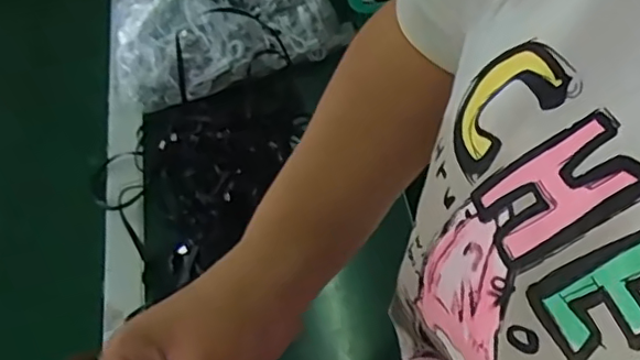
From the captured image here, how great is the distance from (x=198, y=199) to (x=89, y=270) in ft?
1.64

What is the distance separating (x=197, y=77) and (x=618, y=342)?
666mm

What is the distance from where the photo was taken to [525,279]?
203mm

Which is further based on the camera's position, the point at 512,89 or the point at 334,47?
the point at 334,47

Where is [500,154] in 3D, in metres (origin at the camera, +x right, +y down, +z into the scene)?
(0.062, -0.009, 0.211)

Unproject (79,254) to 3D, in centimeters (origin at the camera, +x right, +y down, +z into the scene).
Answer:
(-41.0, 12.7, 109.5)

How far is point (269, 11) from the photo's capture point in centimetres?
84.2

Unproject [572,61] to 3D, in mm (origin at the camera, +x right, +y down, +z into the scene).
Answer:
(81, -38, 196)

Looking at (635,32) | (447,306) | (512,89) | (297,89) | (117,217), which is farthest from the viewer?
(297,89)

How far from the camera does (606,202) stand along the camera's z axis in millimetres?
191

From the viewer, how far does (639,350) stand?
18.0cm

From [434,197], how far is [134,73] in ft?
2.05

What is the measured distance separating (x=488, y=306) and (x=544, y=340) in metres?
0.02

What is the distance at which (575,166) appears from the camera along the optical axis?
0.20 m

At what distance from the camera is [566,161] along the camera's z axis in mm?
198

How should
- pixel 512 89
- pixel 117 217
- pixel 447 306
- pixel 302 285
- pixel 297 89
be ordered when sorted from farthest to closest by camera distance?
pixel 297 89 > pixel 117 217 > pixel 302 285 > pixel 447 306 > pixel 512 89

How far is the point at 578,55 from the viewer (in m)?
0.20

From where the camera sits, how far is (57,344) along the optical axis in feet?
3.74

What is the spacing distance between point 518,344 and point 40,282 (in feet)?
3.41

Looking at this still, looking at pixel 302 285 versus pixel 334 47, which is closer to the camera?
pixel 302 285

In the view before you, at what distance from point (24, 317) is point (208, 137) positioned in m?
0.58

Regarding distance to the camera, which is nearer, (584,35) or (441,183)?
(584,35)

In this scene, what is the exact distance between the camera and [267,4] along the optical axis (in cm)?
84.4
